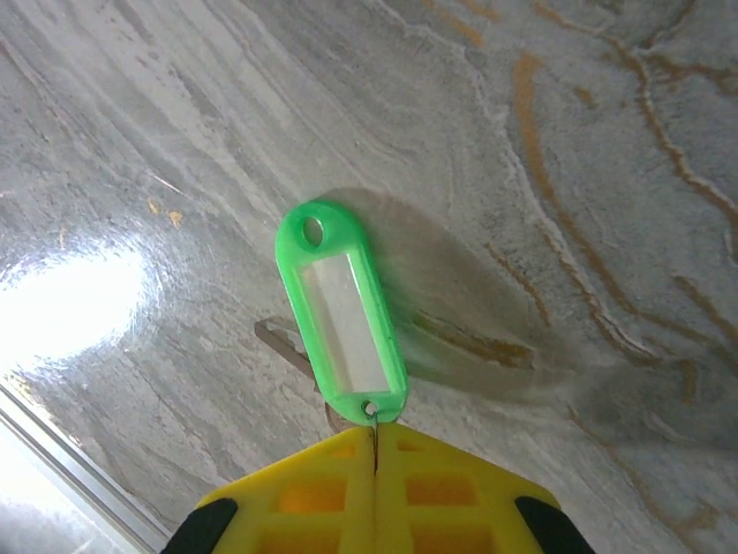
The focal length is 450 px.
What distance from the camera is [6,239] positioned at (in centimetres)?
15.7

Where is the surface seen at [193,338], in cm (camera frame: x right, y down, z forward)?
(-5.2, 1.8, 13.1)

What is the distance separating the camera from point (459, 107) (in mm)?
70

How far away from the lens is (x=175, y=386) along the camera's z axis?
0.484ft

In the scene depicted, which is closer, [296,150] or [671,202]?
[671,202]

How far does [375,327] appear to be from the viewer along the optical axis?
0.090m

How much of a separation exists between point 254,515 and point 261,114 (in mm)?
69

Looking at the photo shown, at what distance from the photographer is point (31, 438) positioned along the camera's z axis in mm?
249

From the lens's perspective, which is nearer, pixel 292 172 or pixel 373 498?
pixel 373 498

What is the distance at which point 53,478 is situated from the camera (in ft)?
0.858

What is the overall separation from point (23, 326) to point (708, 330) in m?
0.226

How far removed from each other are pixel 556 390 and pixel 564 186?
3.9 cm

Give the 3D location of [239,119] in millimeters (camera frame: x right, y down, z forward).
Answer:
(-26, -32, 90)

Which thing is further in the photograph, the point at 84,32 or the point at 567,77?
the point at 84,32

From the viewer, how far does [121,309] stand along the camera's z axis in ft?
0.467

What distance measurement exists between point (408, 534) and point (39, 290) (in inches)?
6.57

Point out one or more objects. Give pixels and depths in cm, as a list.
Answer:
- green key tag (341,309): 9.2 cm

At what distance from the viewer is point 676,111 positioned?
0.191ft
